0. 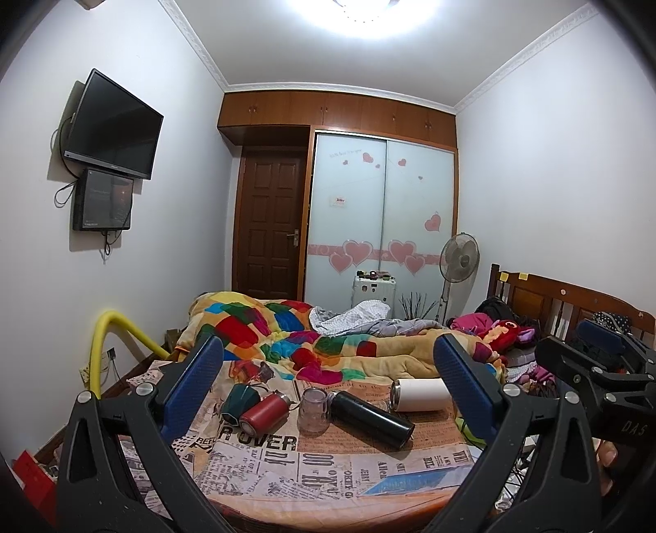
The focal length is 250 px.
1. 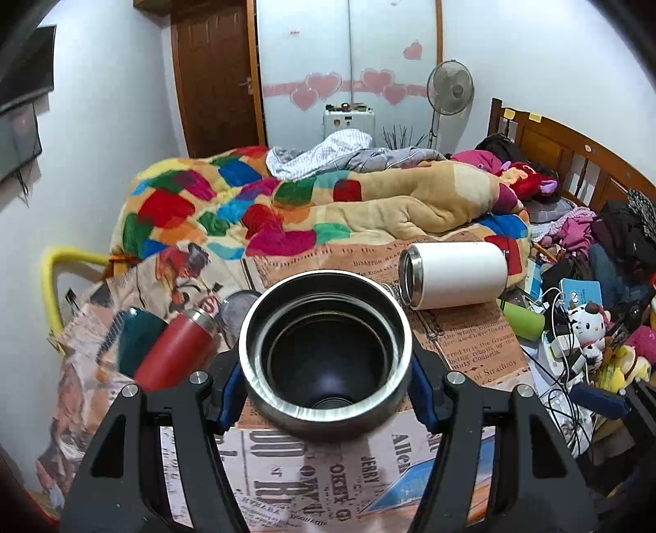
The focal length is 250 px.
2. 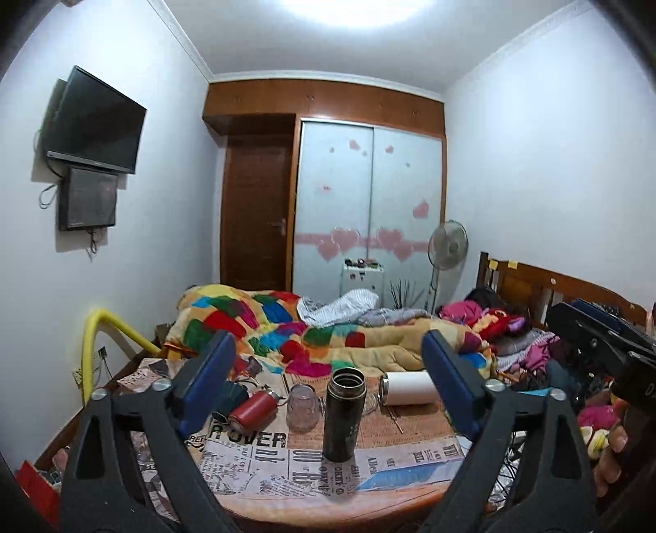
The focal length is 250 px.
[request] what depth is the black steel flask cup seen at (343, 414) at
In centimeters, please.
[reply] Along the camera's viewing axis, the black steel flask cup seen at (343, 414) is 34 cm out.
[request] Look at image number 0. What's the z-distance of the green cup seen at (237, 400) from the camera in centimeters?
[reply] The green cup seen at (237, 400) is at a depth of 46 cm.
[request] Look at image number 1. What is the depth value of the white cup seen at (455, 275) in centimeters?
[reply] Looking through the camera, the white cup seen at (455, 275) is about 26 cm away.
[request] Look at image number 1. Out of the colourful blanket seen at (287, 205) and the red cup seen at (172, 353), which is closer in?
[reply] Comparing the colourful blanket seen at (287, 205) and the red cup seen at (172, 353), the smaller distance from the camera belongs to the red cup.
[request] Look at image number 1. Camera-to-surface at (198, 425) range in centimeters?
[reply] The camera is separated from the surface at (198, 425) by 5 cm.
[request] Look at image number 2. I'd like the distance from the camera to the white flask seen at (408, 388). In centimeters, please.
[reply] The depth at the white flask seen at (408, 388) is 50 cm.
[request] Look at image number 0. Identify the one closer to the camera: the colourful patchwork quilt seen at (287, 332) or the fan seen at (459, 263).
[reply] Out of the colourful patchwork quilt seen at (287, 332) and the fan seen at (459, 263), closest to the camera is the colourful patchwork quilt.
